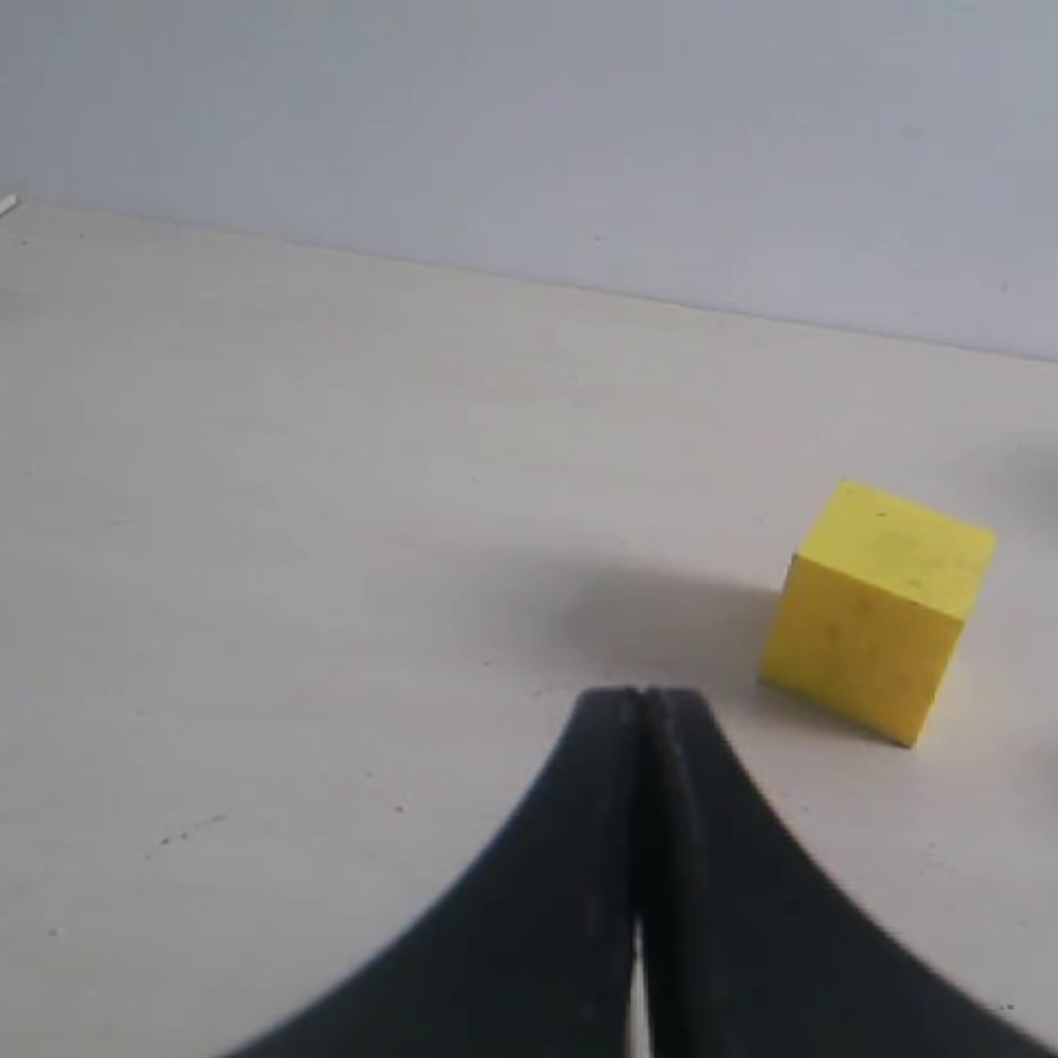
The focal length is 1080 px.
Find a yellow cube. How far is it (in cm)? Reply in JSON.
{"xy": [880, 589], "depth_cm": 36.0}
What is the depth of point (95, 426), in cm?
47.5
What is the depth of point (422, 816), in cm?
33.1
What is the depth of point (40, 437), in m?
0.462
